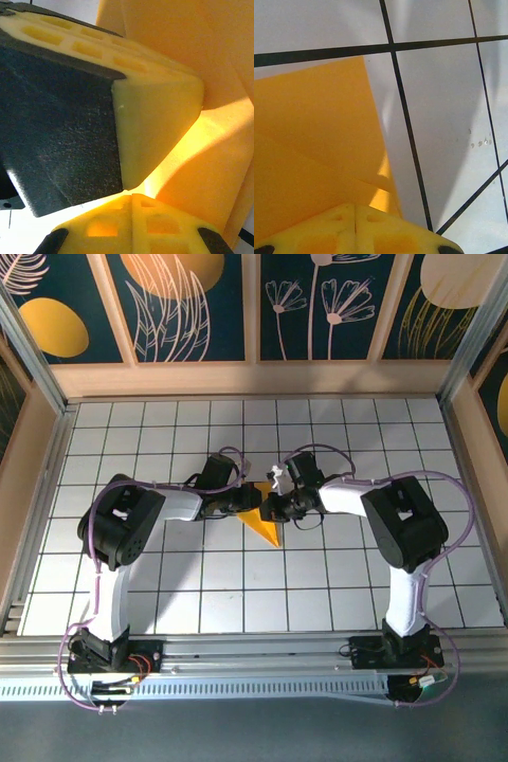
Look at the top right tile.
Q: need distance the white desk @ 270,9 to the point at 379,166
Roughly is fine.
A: The white desk @ 270,9 and the point at 379,166 sit about 3 inches from each other.
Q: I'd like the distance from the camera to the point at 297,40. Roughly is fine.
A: The point at 297,40 appears at a camera distance of 3 inches.
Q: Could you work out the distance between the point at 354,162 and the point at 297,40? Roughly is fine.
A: The segment joining the point at 354,162 and the point at 297,40 has a length of 2 inches.
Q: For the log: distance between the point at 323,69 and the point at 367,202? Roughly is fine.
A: The point at 323,69 and the point at 367,202 sit about 2 inches from each other.
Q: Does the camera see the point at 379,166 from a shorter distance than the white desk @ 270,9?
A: Nope.
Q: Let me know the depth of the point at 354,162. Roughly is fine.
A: The camera sees the point at 354,162 at a depth of 4 inches.
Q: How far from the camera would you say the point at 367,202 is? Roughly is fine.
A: Along the camera's viewing axis, the point at 367,202 is 4 inches out.
